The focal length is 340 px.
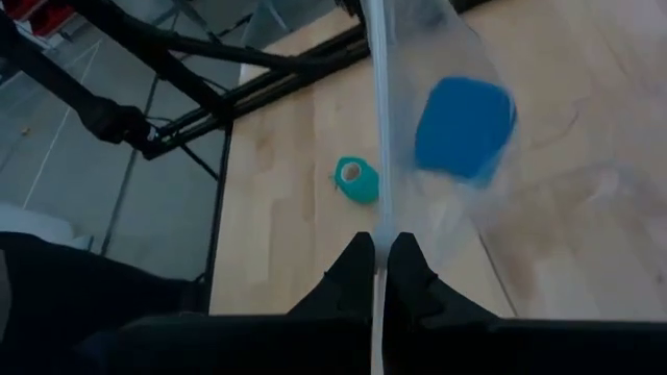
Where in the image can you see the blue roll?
[464,128]

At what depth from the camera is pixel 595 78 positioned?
1.272ft

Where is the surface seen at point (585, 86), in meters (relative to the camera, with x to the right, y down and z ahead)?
(0.292, -0.120, 0.390)

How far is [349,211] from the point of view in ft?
1.574

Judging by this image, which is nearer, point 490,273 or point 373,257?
point 373,257

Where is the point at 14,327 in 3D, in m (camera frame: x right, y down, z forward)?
(-0.489, 0.210, 0.507)

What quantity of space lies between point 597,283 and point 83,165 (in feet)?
11.856

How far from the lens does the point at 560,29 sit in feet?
1.431

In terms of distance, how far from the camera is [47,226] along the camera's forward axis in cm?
242.4

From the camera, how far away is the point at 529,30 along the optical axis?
45.8 cm

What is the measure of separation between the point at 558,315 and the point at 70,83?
915 millimetres

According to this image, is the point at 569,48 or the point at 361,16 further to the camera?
the point at 361,16

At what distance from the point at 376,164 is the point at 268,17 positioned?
2.125m

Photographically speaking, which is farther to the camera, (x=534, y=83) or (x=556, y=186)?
(x=534, y=83)

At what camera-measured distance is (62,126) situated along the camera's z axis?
3.475 metres

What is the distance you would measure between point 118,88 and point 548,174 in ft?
12.913

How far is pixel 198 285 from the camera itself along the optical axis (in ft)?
1.821

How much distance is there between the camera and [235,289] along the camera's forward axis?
52.3 cm
